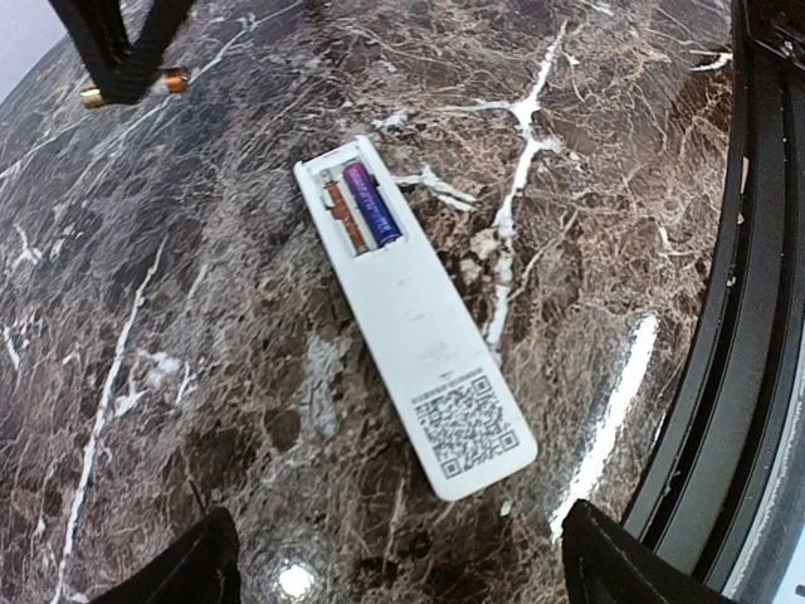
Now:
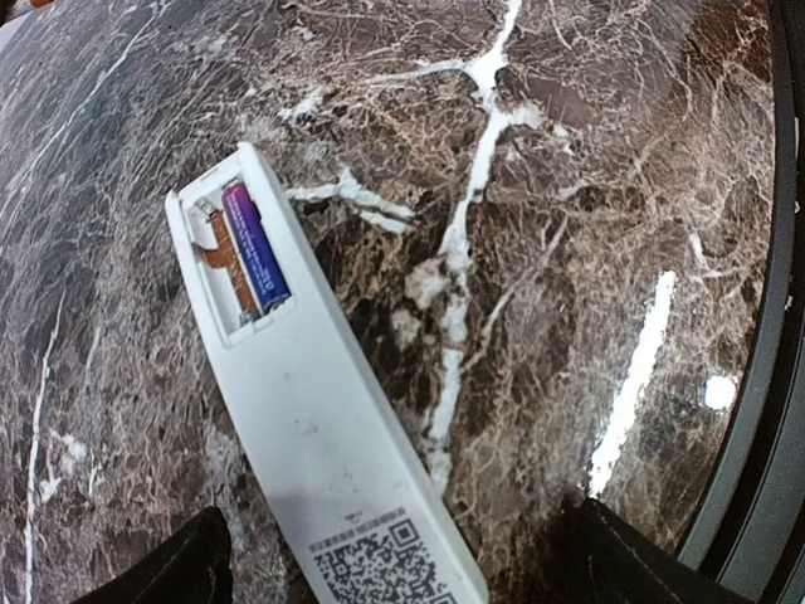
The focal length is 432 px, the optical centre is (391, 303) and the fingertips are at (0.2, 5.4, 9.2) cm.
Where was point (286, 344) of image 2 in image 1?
[399, 264]
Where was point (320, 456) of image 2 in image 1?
[424, 334]
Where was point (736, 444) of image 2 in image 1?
[696, 364]
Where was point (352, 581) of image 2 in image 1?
[443, 425]
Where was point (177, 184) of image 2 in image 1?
[286, 163]
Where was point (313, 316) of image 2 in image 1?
[420, 248]
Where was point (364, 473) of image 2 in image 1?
[455, 345]
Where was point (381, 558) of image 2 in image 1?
[465, 404]
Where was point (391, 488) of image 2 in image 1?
[473, 355]
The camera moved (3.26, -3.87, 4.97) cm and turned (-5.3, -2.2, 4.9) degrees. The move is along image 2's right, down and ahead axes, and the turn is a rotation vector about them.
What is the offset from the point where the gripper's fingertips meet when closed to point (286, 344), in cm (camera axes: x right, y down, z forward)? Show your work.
In image 1: (399, 264)
Lens distortion: small
Corrected for the turn = (399, 264) rotated by (5.3, 2.2, -4.9) degrees = (411, 222)
Parallax in x = 411 - 286 = 125 px
Pixels from centre = 411 - 391 = 20 px
Depth = (focal length * move right - pixels from centre * move ahead) / parallax = (432 * 3.26 - 20 * 4.97) / 125 = (1408.32 - 99.4) / 125 = 1308.92 / 125 = 10.5 cm
Right of the camera = (x - centre x) * depth / focal length = (286 - 391) * 10.5 / 432 = -2.6 cm
Down from the camera = (y - centre y) * depth / focal length = (344 - 303) * 10.5 / 432 = 1.0 cm
Offset = (right, down, depth) - fingertips = (-2.6, 1.0, 10.5) - (0.2, 5.4, 9.2) = (-2.8, -4.4, 1.3) cm
Is that point where the fingertips would close? no
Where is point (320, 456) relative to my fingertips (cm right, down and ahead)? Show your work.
In image 1: (424, 334)
Lens distortion: small
Corrected for the turn = (424, 334) rotated by (5.3, 2.2, -4.9) degrees = (441, 290)
Parallax in y = 290 - 456 = -166 px
Pixels from centre = 290 - 303 = -13 px
Depth = (focal length * move down - pixels from centre * move ahead) / parallax = (432 * (-3.87) - (-13) * 4.97) / (-166) = (-1671.84 - (-64.61)) / (-166) = -1607.23 / (-166) = 9.7 cm
Right of the camera ~ -1.7 cm
Down from the camera ~ 3.6 cm
Offset = (right, down, depth) - fingertips = (-1.7, 3.6, 9.7) - (0.2, 5.4, 9.2) = (-1.9, -1.8, 0.5) cm
Is that point where the fingertips would close? maybe
